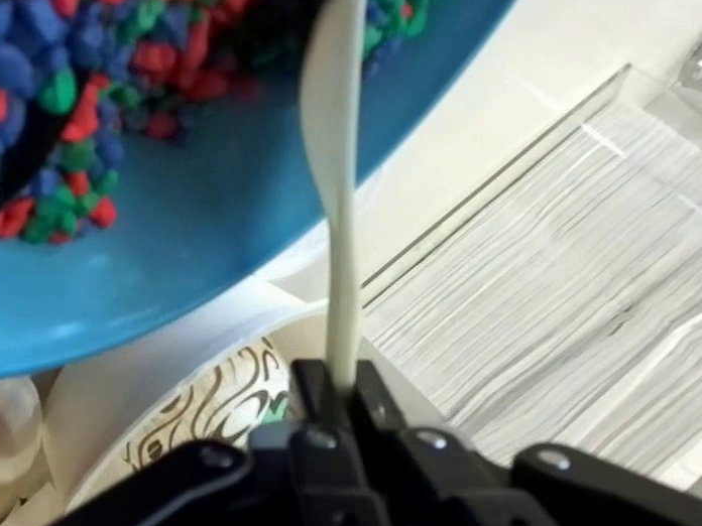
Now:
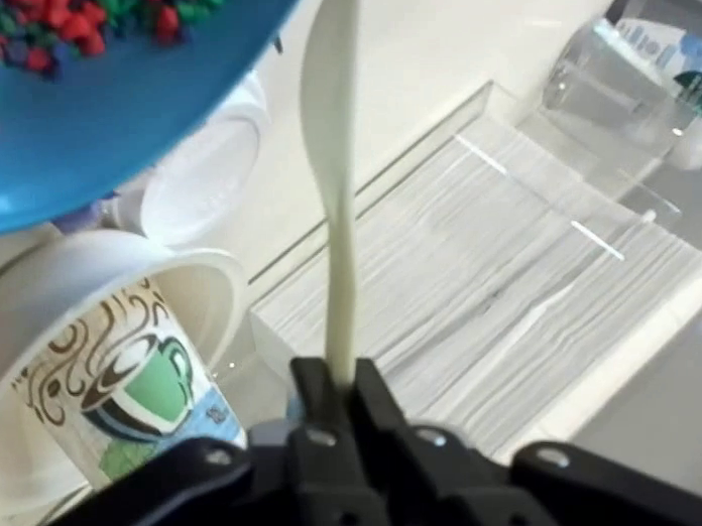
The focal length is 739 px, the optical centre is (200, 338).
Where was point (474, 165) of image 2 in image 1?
[605, 159]
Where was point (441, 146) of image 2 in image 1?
[566, 138]
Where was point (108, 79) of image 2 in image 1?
[244, 143]
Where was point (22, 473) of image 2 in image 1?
hidden
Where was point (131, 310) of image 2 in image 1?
[240, 364]
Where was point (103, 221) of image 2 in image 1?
hidden
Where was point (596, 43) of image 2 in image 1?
out of view
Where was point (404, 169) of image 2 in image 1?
[524, 166]
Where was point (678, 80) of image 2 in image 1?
out of view
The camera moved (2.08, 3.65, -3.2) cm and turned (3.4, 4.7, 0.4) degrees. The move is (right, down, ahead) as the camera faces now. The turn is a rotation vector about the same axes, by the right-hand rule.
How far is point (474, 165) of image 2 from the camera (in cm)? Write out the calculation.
Same point in image 1: (605, 159)
Lens distortion: small
Corrected for the turn = (605, 159) rotated by (-3.4, -4.7, -0.4) degrees = (524, 208)
Parallax in x = 524 - 474 = 50 px
Pixels from centre = 524 - 200 = 324 px
Depth = (focal length * move right - pixels from centre * move ahead) / parallax = (739 * 2.08 - 324 * (-3.2)) / 50 = (1537.12 - (-1036.8)) / 50 = 2573.92 / 50 = 51.5 cm
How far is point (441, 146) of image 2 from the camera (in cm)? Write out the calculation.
Same point in image 1: (566, 138)
Lens distortion: small
Corrected for the turn = (566, 138) rotated by (-3.4, -4.7, -0.4) degrees = (488, 188)
Parallax in x = 488 - 441 = 47 px
Pixels from centre = 488 - 200 = 288 px
Depth = (focal length * move right - pixels from centre * move ahead) / parallax = (739 * 2.08 - 288 * (-3.2)) / 47 = (1537.12 - (-921.6)) / 47 = 2458.72 / 47 = 52.3 cm
